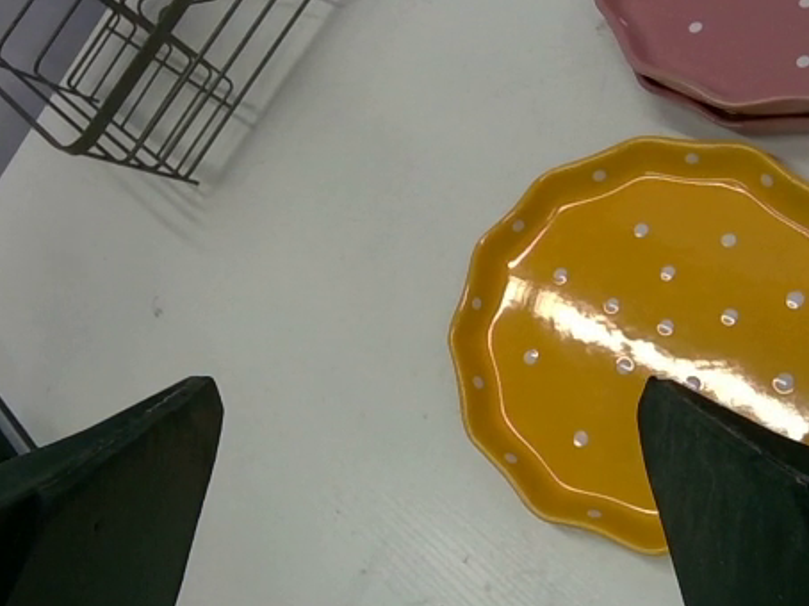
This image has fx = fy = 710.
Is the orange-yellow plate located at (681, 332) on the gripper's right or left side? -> right
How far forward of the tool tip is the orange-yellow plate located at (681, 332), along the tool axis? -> ~120mm
